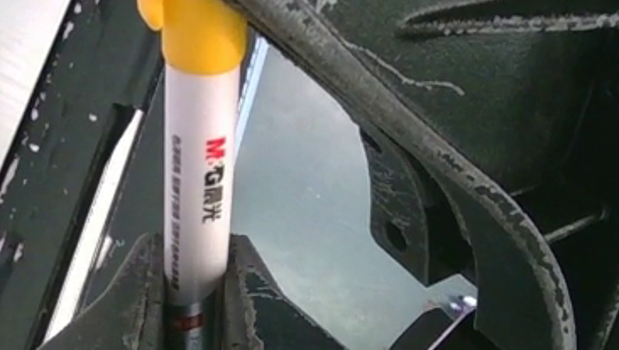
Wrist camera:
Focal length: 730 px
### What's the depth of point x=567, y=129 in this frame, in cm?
12.6

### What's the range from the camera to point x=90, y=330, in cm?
8.9

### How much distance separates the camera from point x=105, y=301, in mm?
101

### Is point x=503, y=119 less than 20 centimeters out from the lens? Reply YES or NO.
YES

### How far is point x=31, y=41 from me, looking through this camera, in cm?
36.3

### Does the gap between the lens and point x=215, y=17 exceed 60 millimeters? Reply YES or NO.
YES

